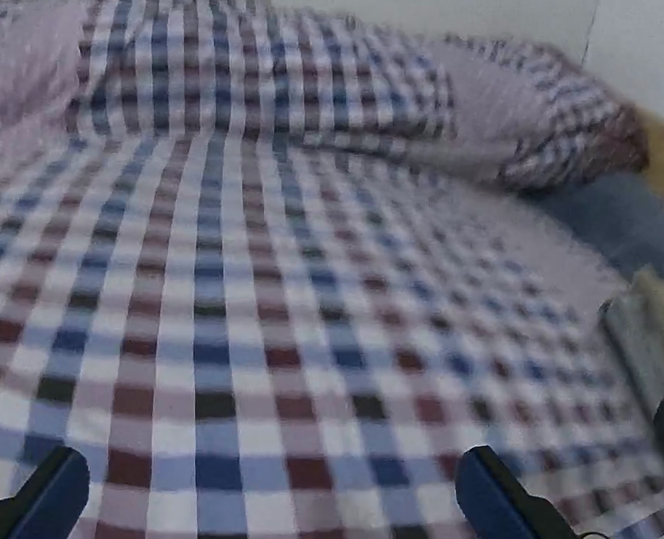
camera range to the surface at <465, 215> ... 70.7 centimetres
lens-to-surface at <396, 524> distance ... 21.3 centimetres
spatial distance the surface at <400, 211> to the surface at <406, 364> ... 30.8 centimetres
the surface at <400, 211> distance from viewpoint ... 59.6 centimetres
